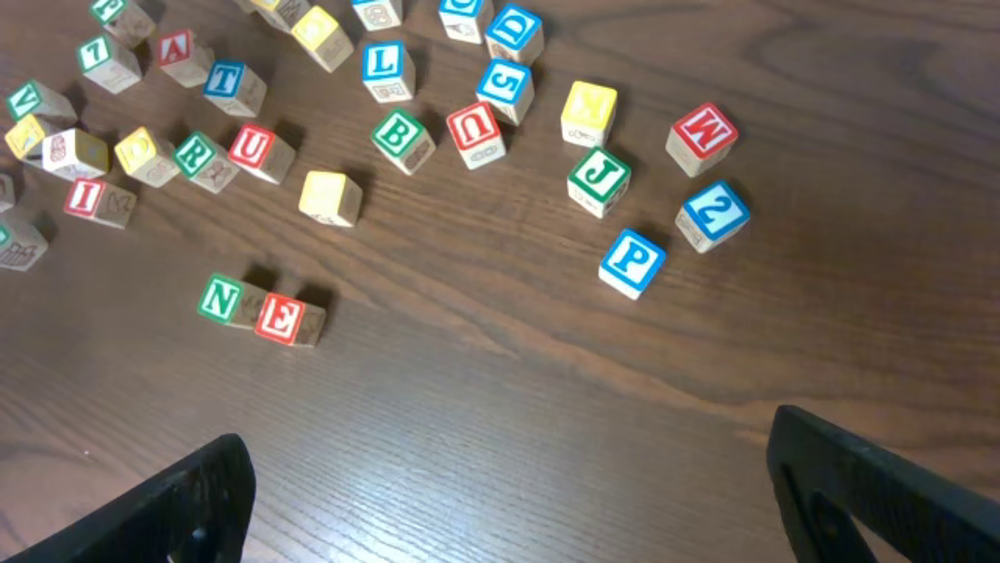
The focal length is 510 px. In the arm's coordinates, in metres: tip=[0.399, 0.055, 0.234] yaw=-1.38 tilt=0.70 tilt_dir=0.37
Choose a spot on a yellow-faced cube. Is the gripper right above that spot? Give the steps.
Yellow-faced cube: at (588, 114)
Where the gripper would land: (555, 429)
Error right in the image ≈ 0.029 m
Error up in the image ≈ 0.199 m
Image right, in the arm's axes = (cos(yaw), sin(yaw)) = (cos(-1.38), sin(-1.38)) = (0.190, -0.982)
Image up, in the arm's axes = (-sin(yaw), cos(yaw)) = (0.982, 0.190)
Move = error right × image right + error up × image up = 0.029 × (0.190, -0.982) + 0.199 × (0.982, 0.190) = (0.201, 0.009) m
Goal = tip + move = (0.399, 0.055) + (0.201, 0.009) = (0.600, 0.064) m
Distance to move = √(0.201² + 0.009²) = 0.201 m
Lined up (within 0.02 m)? 0.201 ≥ 0.02, so no
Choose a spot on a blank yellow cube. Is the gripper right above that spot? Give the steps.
Blank yellow cube: at (144, 150)
Where the gripper would land: (555, 429)
Error right in the image ≈ -0.311 m
Error up in the image ≈ 0.206 m
Image right, in the arm's axes = (cos(yaw), sin(yaw)) = (cos(-1.38), sin(-1.38)) = (0.190, -0.982)
Image up, in the arm's axes = (-sin(yaw), cos(yaw)) = (0.982, 0.190)
Move = error right × image right + error up × image up = -0.311 × (0.190, -0.982) + 0.206 × (0.982, 0.190) = (0.143, 0.345) m
Goal = tip + move = (0.399, 0.055) + (0.143, 0.345) = (0.542, 0.400) m
Distance to move = √(0.143² + 0.345²) = 0.373 m
Lined up (within 0.02 m)? 0.373 ≥ 0.02, so no
